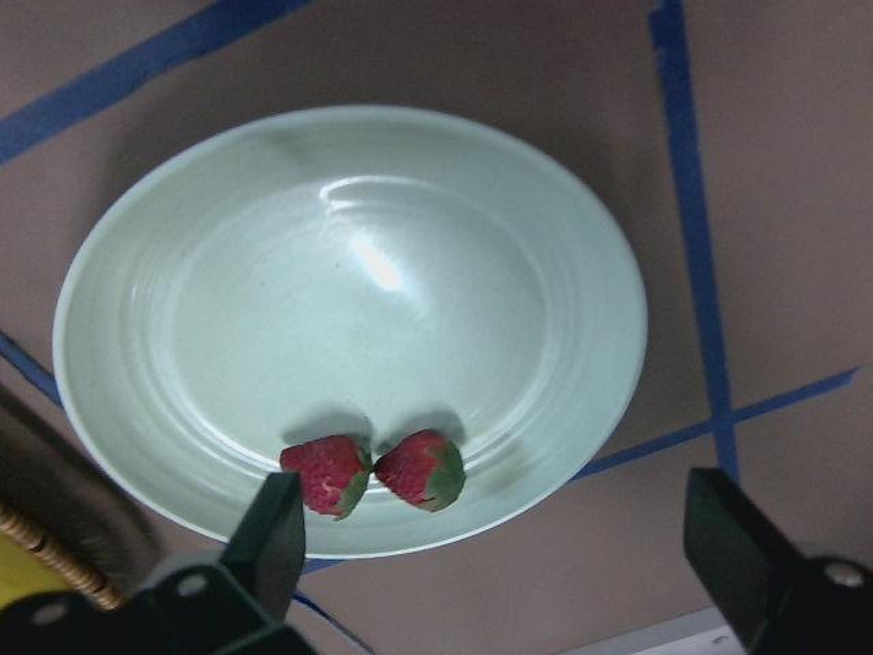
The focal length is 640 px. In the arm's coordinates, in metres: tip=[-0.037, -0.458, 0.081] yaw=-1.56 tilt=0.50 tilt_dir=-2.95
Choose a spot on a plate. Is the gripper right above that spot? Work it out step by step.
Plate: pixel (377, 273)
Where the gripper would land: (459, 286)
Offset right in the picture ≈ -0.028 m
Offset up in the picture ≈ 0.008 m
Picture right, in the arm's axes = (cos(yaw), sin(yaw)) = (cos(-1.56), sin(-1.56)) = (0.011, -1.000)
Picture up, in the arm's axes = (-sin(yaw), cos(yaw)) = (1.000, 0.011)
Move = offset right × picture right + offset up × picture up = -0.028 × (0.011, -1.000) + 0.008 × (1.000, 0.011) = (0.008, 0.028) m
Target = tip + move = (-0.037, -0.458) + (0.008, 0.028) = (-0.029, -0.430) m
Length of the move = √(0.008² + 0.028²) = 0.029 m
Lined up (within 0.02 m)? 0.029 ≥ 0.02, so no
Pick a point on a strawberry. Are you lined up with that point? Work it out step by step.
Strawberry: pixel (334, 464)
Where the gripper would land: (459, 286)
Offset right in the picture ≈ -0.051 m
Offset up in the picture ≈ -0.064 m
Picture right, in the arm's axes = (cos(yaw), sin(yaw)) = (cos(-1.56), sin(-1.56)) = (0.011, -1.000)
Picture up, in the arm's axes = (-sin(yaw), cos(yaw)) = (1.000, 0.011)
Move = offset right × picture right + offset up × picture up = -0.051 × (0.011, -1.000) + (-0.064) × (1.000, 0.011) = (-0.065, 0.050) m
Target = tip + move = (-0.037, -0.458) + (-0.065, 0.050) = (-0.102, -0.408) m
Length of the move = √((-0.065)² + 0.050²) = 0.082 m
Lined up (within 0.02 m)? 0.082 ≥ 0.02, so no
